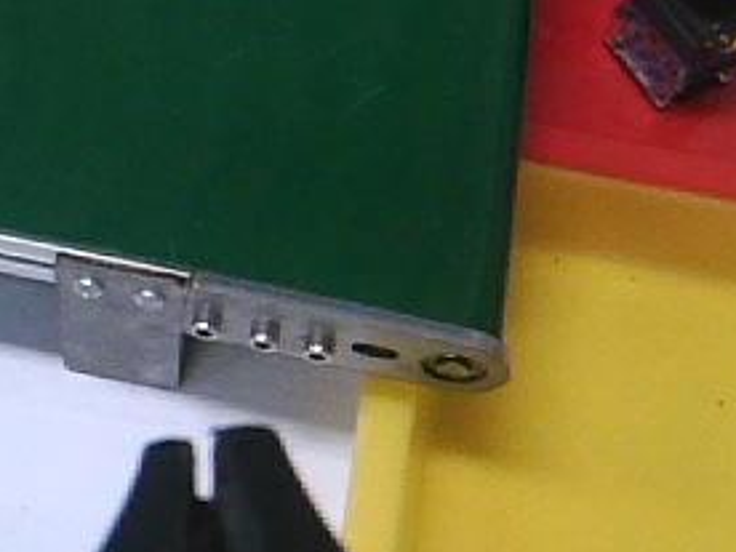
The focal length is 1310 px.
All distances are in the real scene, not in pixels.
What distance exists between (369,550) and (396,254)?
0.075 metres

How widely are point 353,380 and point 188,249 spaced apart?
0.278 ft

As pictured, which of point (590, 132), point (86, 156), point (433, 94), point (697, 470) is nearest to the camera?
point (86, 156)

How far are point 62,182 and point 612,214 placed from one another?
171 mm

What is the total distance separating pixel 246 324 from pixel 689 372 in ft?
0.483

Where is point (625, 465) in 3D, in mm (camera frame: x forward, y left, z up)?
(388, -71, -53)

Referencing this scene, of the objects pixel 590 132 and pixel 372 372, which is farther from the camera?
pixel 590 132

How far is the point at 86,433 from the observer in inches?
14.47

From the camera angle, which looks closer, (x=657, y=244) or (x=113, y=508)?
(x=113, y=508)

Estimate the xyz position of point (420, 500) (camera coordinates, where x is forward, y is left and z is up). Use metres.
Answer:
(0.371, -0.014, -0.061)

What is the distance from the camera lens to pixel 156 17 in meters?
0.349

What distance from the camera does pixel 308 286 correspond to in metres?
0.321

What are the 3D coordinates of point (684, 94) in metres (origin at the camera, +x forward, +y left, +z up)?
(0.441, -0.101, 0.059)

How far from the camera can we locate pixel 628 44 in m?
0.443

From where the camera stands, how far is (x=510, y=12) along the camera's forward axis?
0.370m

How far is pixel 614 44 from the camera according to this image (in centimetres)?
45.0

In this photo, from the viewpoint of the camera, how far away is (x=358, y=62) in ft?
1.160

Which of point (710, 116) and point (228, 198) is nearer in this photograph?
point (228, 198)

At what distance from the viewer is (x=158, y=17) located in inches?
13.76

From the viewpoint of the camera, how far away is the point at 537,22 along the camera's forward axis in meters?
0.456

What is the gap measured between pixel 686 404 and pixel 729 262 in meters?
0.047

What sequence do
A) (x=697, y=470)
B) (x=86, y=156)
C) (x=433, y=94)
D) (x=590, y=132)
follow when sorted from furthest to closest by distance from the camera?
(x=590, y=132)
(x=697, y=470)
(x=433, y=94)
(x=86, y=156)

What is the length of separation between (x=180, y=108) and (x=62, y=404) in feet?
0.311
